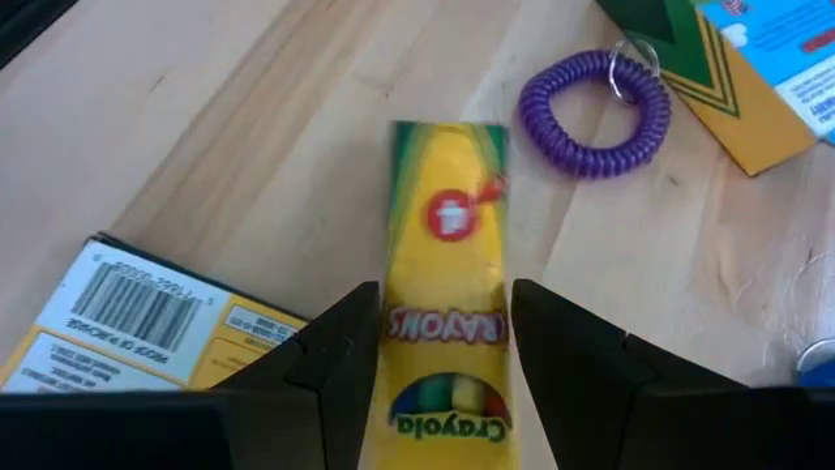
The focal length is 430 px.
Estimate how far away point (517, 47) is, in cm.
16.3
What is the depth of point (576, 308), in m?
0.09
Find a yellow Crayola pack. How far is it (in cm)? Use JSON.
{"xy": [441, 423], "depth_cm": 9.8}
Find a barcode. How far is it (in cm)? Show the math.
Position in the image: (128, 304)
Edges: (87, 284), (186, 328)
Size in pixels = √((186 - 87)² + (328 - 284)²) = 108 px
Actual size ≈ 2.8 cm
Depth = focal length · actual size / size in pixels = 430 · 2.8 / 108 = 11.1 cm
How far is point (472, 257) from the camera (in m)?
0.11
